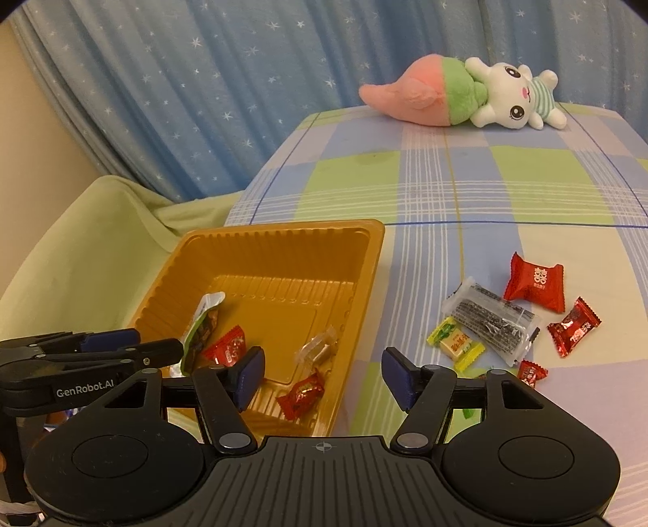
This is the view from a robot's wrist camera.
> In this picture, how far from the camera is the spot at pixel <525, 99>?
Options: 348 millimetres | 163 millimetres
348 millimetres
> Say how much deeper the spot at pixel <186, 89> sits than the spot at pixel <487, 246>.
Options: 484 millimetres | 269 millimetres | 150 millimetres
484 millimetres
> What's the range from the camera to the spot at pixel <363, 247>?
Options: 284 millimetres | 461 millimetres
284 millimetres
